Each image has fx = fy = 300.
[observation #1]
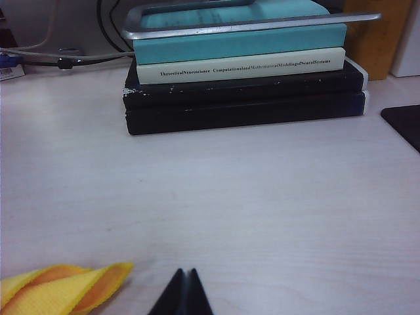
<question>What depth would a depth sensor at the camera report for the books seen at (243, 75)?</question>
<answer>36.3 cm</answer>
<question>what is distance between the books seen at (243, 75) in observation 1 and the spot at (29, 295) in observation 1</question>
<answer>29.7 cm</answer>
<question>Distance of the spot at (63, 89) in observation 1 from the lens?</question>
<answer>47.7 cm</answer>
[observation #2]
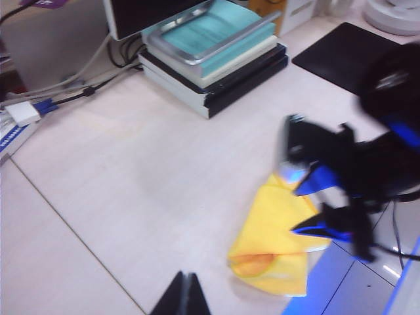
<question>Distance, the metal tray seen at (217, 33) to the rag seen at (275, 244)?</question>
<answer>45.9 cm</answer>
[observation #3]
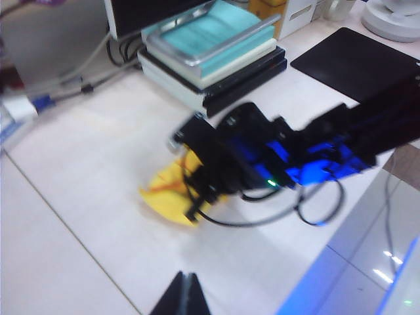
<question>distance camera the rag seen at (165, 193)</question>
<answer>46.4 cm</answer>
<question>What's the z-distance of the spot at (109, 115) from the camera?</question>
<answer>60.3 cm</answer>
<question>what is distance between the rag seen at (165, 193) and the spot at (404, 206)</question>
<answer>141.4 cm</answer>
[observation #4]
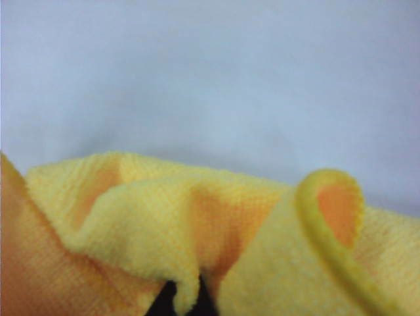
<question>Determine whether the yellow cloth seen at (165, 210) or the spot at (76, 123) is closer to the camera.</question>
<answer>the yellow cloth seen at (165, 210)</answer>
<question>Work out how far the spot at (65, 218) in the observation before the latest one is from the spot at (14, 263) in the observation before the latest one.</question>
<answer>8.5 cm</answer>
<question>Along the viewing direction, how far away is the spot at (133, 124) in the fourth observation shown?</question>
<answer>12.6 cm</answer>
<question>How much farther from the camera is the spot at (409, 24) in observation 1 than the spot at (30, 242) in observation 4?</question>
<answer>30.8 cm</answer>
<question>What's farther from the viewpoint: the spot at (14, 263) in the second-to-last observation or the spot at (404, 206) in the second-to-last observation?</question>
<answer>the spot at (404, 206) in the second-to-last observation</answer>
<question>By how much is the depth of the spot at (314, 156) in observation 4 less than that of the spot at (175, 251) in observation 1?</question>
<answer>10.9 cm</answer>
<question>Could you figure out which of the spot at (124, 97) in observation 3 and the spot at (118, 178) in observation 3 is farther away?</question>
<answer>the spot at (124, 97) in observation 3</answer>
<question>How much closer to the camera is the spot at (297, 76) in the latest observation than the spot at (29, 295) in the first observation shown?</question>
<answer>5.6 cm</answer>
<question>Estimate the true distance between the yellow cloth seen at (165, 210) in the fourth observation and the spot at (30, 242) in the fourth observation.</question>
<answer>4.9 cm</answer>
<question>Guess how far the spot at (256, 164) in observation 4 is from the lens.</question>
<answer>12.0 cm</answer>
